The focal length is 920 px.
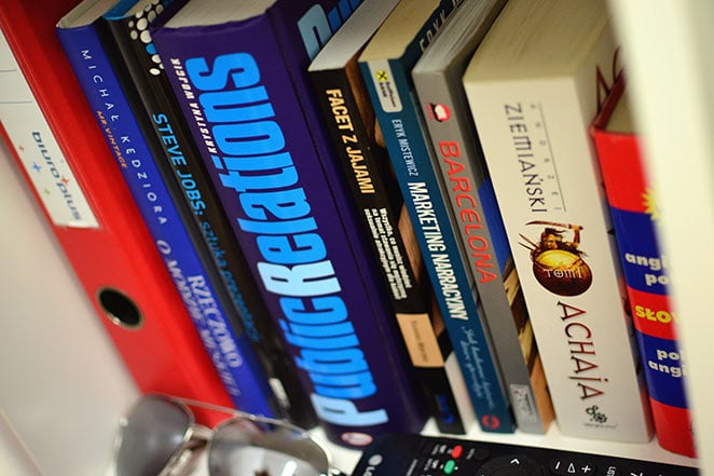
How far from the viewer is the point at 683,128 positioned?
1.00 ft

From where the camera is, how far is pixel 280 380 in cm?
68

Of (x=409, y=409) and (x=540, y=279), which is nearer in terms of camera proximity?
(x=540, y=279)

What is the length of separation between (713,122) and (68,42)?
1.27 ft

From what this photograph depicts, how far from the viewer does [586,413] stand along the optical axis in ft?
1.92

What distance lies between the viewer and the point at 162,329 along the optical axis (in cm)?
65

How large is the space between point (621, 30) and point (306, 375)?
1.30 ft

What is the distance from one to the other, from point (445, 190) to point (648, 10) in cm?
24

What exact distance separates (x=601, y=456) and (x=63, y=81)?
40 cm

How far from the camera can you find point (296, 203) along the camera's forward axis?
54cm

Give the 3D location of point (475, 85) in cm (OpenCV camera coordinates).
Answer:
(6, -8, 46)

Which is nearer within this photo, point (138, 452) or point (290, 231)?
point (290, 231)

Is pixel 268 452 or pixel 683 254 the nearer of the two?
pixel 683 254

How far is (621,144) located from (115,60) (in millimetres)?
300

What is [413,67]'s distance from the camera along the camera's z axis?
49 cm

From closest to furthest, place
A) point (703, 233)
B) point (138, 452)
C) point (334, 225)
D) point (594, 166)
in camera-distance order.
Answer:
1. point (703, 233)
2. point (594, 166)
3. point (334, 225)
4. point (138, 452)

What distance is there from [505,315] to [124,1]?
293mm

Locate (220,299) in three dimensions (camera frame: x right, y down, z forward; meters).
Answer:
(-0.09, 0.04, 0.64)

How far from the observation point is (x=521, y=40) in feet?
1.55

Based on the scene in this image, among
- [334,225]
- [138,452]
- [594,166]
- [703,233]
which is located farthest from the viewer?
[138,452]

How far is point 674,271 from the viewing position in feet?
1.11

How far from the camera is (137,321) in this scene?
2.18 feet

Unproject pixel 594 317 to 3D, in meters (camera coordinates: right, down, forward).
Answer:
(0.14, 0.05, 0.53)
